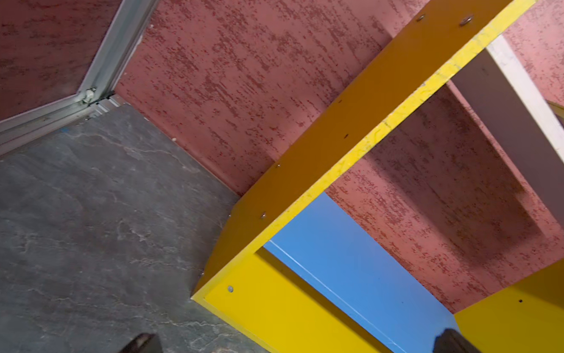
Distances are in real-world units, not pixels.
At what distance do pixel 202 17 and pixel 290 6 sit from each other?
0.469 feet

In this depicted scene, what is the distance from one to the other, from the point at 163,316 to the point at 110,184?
0.179 meters

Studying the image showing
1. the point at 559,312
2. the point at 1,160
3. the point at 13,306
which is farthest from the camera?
the point at 559,312

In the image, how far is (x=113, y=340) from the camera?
11.39 inches

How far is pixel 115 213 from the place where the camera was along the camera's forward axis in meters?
0.374

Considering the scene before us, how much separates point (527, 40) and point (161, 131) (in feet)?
2.079

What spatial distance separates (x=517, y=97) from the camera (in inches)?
8.70

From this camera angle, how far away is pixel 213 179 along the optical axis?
554mm

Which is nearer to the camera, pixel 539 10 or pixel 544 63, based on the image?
pixel 539 10

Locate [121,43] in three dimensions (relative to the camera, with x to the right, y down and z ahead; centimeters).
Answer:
(-25.5, -19.7, 47.6)

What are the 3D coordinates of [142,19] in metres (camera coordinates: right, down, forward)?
(-0.216, -0.227, 0.462)

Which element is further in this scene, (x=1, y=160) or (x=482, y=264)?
(x=482, y=264)

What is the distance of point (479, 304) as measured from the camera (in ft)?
1.856

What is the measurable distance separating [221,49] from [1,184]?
33.1cm

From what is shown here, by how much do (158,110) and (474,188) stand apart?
2.030 feet

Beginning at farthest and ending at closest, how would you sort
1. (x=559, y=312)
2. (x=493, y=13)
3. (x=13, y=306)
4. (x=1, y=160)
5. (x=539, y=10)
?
(x=559, y=312) → (x=539, y=10) → (x=1, y=160) → (x=13, y=306) → (x=493, y=13)

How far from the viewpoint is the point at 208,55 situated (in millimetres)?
495

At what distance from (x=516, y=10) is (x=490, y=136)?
358 millimetres

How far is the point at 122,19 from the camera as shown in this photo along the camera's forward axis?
0.456 meters

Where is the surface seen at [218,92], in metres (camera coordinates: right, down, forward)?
(-0.113, -0.139, 0.521)

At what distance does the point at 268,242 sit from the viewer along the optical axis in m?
0.314

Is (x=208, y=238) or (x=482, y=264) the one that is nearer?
(x=208, y=238)

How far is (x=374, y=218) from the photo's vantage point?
59.8 cm
